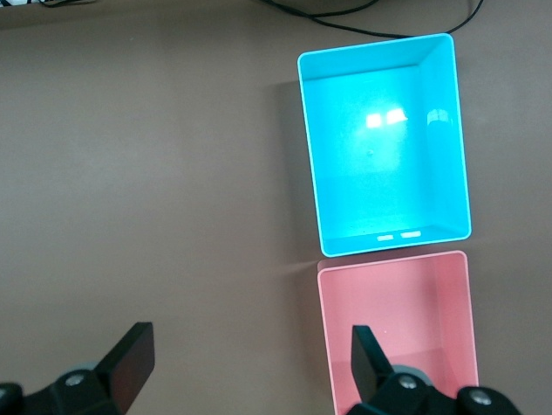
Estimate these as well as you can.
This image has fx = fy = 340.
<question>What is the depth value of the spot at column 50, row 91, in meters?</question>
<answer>0.630</answer>
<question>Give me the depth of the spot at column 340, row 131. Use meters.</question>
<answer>0.627</answer>
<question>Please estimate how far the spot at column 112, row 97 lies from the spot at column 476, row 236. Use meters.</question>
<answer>0.730</answer>
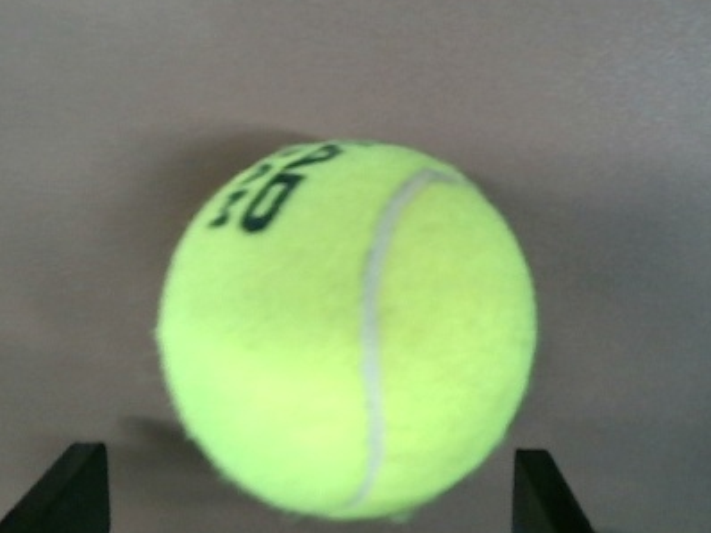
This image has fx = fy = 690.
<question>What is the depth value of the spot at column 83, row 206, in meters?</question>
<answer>0.151</answer>
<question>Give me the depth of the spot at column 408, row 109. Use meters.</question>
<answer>0.150</answer>
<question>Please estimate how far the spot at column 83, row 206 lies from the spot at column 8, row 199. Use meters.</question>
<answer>0.016</answer>
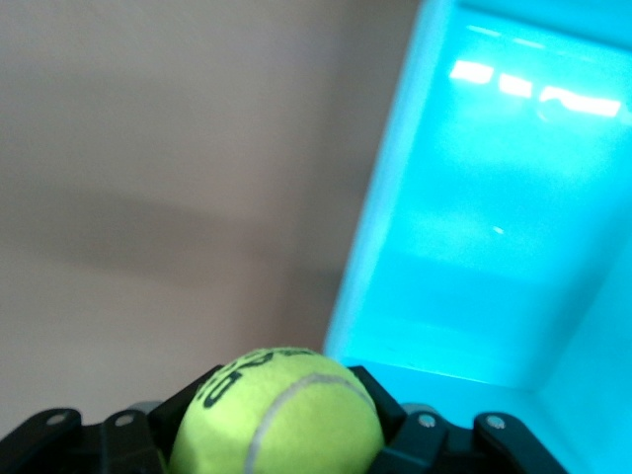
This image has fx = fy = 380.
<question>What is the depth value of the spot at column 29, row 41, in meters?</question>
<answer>0.251</answer>
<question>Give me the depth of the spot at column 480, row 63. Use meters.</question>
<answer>0.269</answer>
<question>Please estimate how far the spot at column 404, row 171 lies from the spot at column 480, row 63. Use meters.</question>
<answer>0.091</answer>
